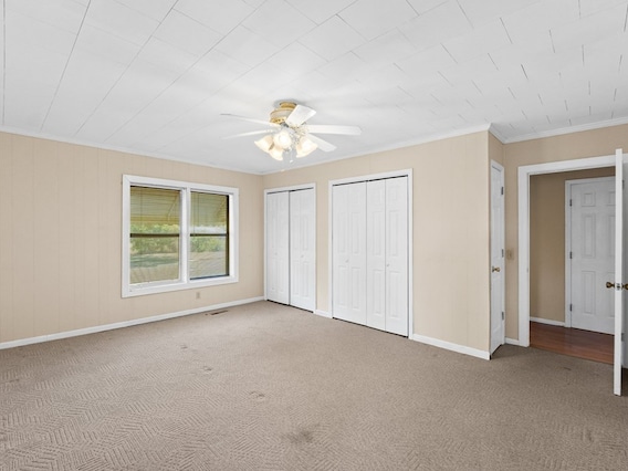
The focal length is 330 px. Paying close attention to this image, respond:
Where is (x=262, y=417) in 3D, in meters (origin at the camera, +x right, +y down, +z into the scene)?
(-0.39, 1.36, 2.43)

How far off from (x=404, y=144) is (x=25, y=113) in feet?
13.9

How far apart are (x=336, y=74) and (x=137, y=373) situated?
10.6 feet

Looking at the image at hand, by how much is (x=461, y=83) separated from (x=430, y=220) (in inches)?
72.4

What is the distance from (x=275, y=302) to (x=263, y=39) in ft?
16.0

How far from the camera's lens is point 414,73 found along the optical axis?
7.92ft

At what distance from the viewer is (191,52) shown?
2095 millimetres

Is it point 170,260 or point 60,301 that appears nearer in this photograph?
point 60,301

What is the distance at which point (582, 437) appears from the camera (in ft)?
7.41

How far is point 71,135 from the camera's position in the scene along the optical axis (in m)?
3.97

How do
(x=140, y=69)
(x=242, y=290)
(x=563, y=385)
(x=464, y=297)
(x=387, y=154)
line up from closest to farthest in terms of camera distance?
1. (x=140, y=69)
2. (x=563, y=385)
3. (x=464, y=297)
4. (x=387, y=154)
5. (x=242, y=290)

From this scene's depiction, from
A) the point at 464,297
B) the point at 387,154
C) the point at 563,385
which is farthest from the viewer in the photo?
the point at 387,154

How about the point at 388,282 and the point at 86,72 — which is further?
the point at 388,282

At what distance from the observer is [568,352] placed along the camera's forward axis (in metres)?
3.87

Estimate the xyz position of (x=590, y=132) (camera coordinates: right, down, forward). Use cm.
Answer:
(297, -111, 356)

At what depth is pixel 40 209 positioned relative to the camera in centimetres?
391

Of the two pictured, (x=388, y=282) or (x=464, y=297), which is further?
(x=388, y=282)

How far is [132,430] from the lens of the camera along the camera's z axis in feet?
7.35

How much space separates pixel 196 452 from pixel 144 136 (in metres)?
3.53

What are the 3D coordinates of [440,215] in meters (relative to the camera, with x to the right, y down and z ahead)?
(1.55, -0.25, 4.02)

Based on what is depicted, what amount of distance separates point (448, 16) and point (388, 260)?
3157 millimetres

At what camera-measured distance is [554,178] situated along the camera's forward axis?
4.88 metres

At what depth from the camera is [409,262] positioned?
4273mm
